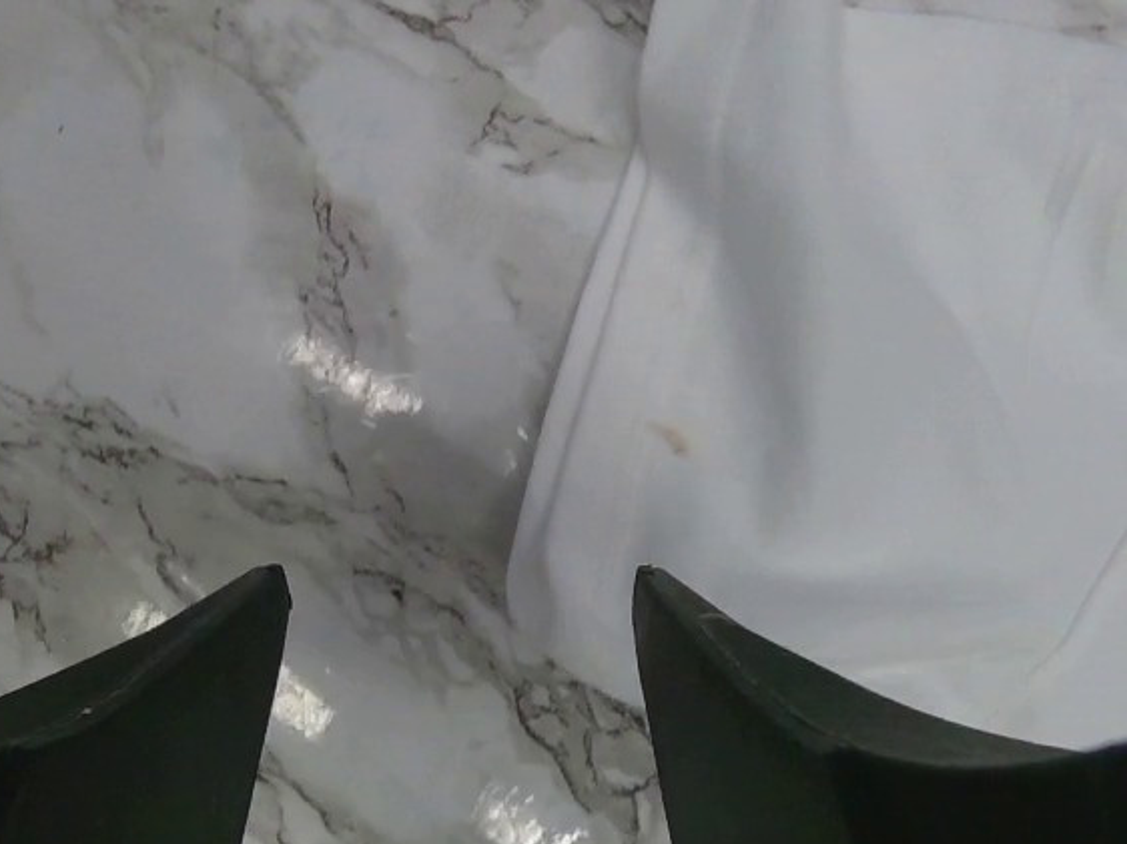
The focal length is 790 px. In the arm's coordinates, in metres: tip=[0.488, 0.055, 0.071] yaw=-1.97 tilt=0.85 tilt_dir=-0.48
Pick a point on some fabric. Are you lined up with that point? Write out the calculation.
Fabric: pixel (839, 401)
Going straight down, the gripper lands at: (446, 559)
Gap right in the picture ~ 0.103 m
Gap up in the picture ~ 0.040 m
Picture right, in the arm's axes = (cos(yaw), sin(yaw)) = (cos(-1.97), sin(-1.97)) = (-0.389, -0.921)
Picture up, in the arm's axes = (-sin(yaw), cos(yaw)) = (0.921, -0.389)
Move = gap right * picture right + gap up * picture up = 0.103 * (-0.389, -0.921) + 0.040 * (0.921, -0.389) = (-0.003, -0.110) m
Target = tip + move = (0.488, 0.055) + (-0.003, -0.110) = (0.485, -0.055) m
Length of the move = sqrt((-0.003)**2 + (-0.110)**2) = 0.110 m
Lined up (within 0.02 m)? 0.110 >= 0.02, so no
